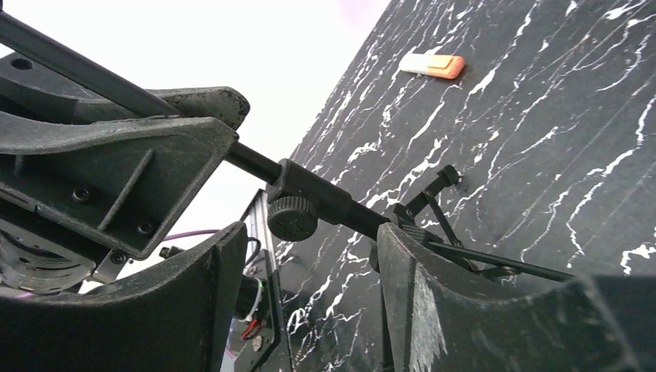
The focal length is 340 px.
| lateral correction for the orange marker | right by 13.0 cm |
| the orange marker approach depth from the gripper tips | 23.9 cm |
